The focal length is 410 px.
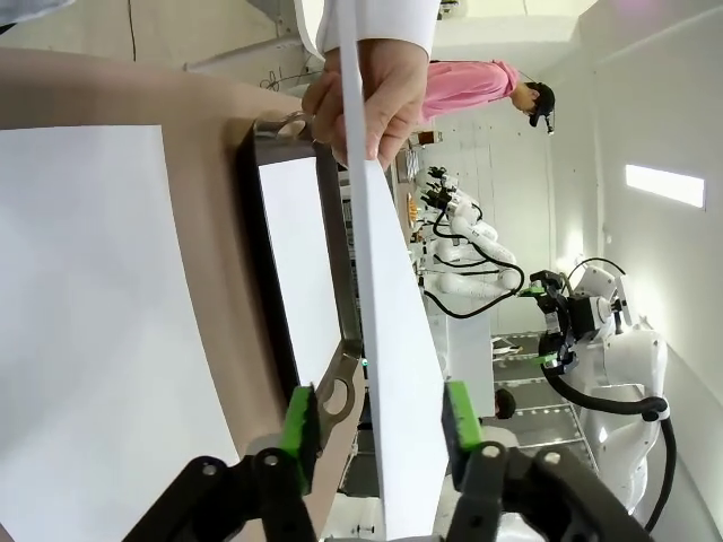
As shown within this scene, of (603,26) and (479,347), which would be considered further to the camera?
(603,26)

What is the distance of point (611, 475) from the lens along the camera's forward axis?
2.122ft

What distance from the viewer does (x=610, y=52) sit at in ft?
8.481

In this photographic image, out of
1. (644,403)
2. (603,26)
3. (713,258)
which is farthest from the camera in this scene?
(603,26)

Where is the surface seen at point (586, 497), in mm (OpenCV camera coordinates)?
(53, 52, 75)

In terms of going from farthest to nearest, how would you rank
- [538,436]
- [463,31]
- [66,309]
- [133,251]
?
[538,436]
[463,31]
[133,251]
[66,309]

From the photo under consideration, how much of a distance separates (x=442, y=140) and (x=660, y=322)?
11.205 ft

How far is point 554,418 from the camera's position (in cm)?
422.6

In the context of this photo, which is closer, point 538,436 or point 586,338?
point 586,338

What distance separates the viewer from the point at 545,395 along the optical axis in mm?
4602

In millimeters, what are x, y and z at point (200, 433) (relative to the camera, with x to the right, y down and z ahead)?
(-123, 123, 283)

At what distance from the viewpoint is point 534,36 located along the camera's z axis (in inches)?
123.03

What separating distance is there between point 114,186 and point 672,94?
3.000m

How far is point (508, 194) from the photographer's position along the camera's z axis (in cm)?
482.7

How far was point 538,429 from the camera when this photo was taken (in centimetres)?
415.6

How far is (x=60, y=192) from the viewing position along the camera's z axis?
0.172m

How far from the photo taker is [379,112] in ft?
0.800

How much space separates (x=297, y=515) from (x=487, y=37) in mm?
4061

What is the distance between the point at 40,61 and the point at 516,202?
520.4cm

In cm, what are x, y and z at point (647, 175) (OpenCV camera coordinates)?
(213.5, -73.1, 243.6)

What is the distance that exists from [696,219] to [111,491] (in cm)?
290.2

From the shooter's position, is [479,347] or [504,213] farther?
[504,213]

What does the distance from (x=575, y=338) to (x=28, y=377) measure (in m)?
0.641
